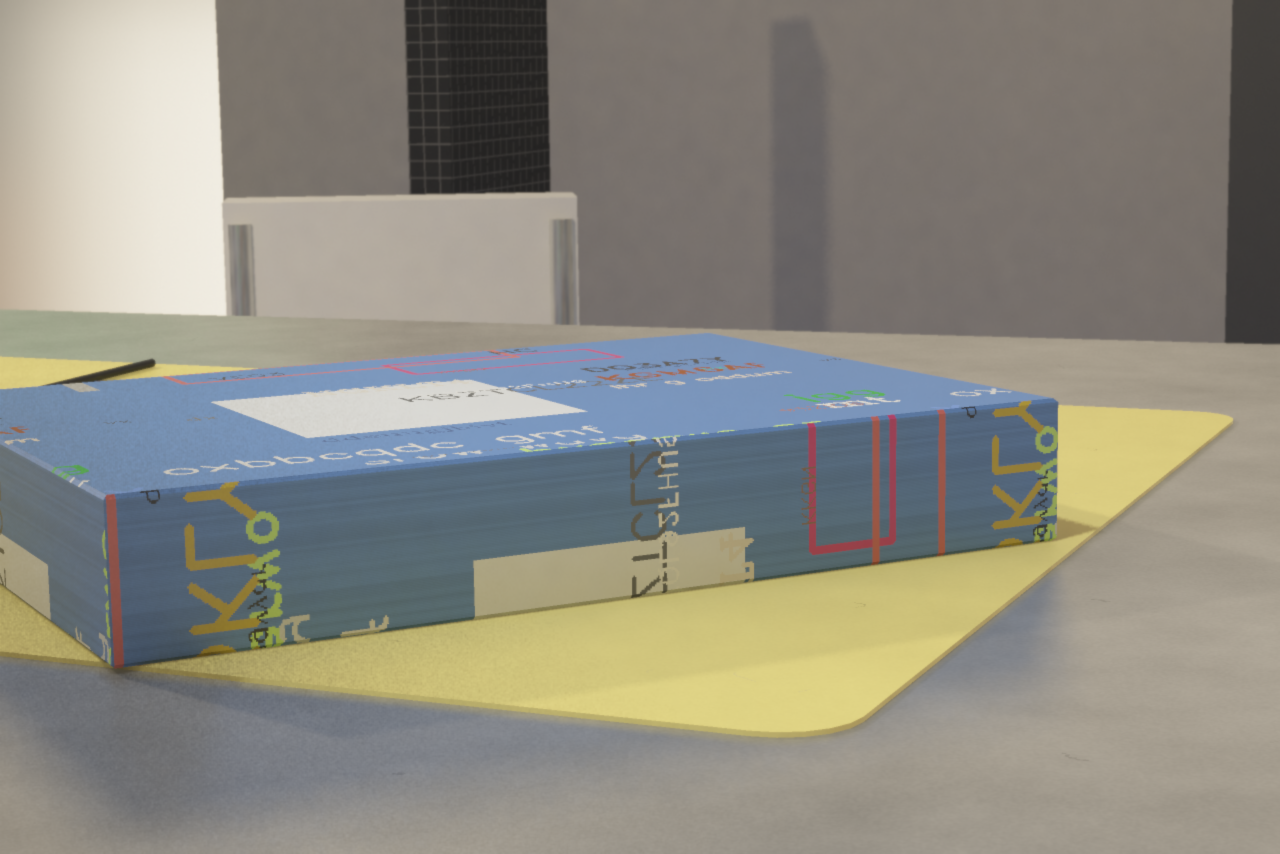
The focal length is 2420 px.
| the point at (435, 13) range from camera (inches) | 138 |
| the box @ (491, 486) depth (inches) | 18 |
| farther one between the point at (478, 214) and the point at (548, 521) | point at (478, 214) |
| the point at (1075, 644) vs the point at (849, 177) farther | point at (849, 177) |
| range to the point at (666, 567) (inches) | 19 |
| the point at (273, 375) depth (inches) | 23 |
